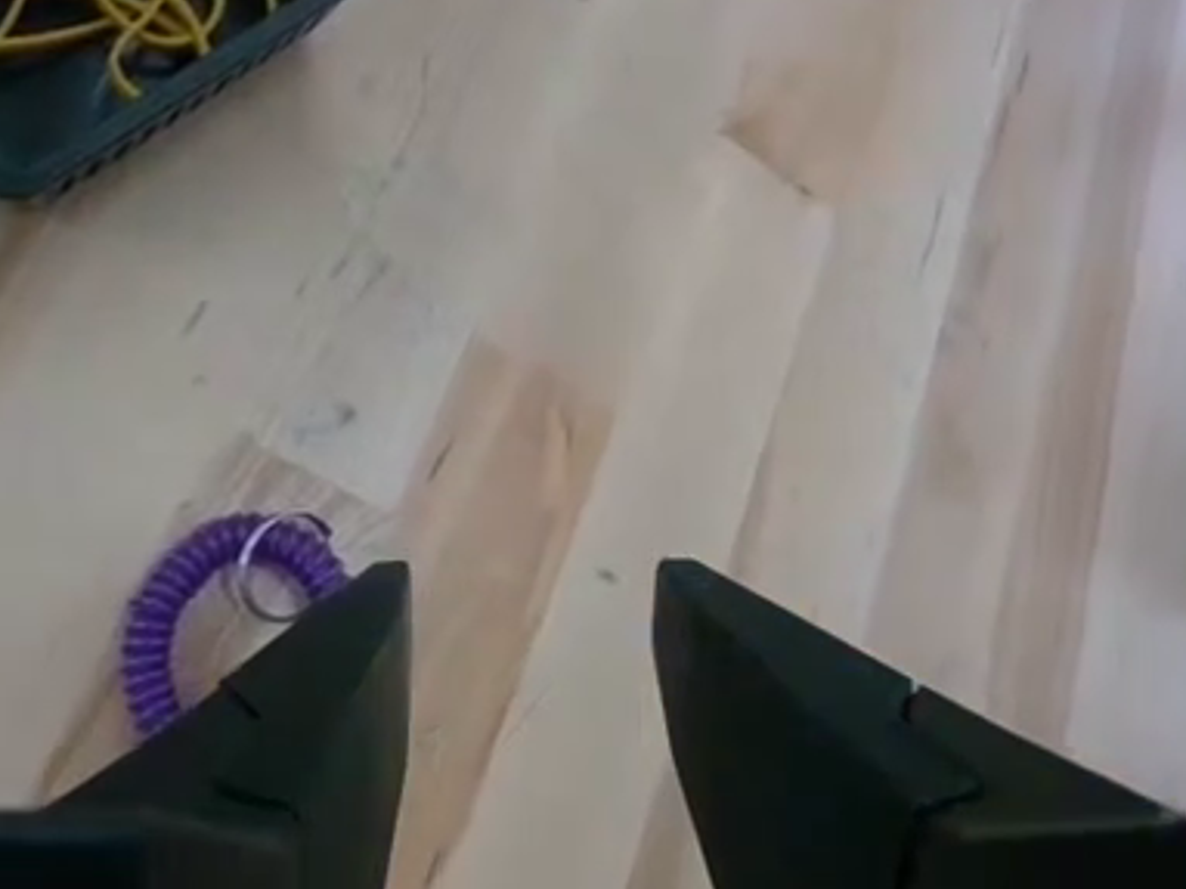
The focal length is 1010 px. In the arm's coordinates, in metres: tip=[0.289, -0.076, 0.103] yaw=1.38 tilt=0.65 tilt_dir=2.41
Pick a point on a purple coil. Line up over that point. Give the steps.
Purple coil: at (202, 599)
Spot straight below the gripper: (298, 608)
Offset right in the image: about -0.021 m
Offset up in the image: about 0.001 m
Image right, in the arm's axes = (cos(yaw), sin(yaw)) = (cos(1.38), sin(1.38)) = (0.190, 0.982)
Image up, in the arm's axes = (-sin(yaw), cos(yaw)) = (-0.982, 0.190)
Move = offset right * image right + offset up * image up = -0.021 * (0.190, 0.982) + 0.001 * (-0.982, 0.190) = (-0.005, -0.020) m
Goal = tip + move = (0.289, -0.076) + (-0.005, -0.020) = (0.284, -0.096) m
Distance to move = sqrt((-0.005)^2 + (-0.020)^2) = 0.021 m
Lined up already (within 0.02 m)? 0.021 >= 0.02, so no
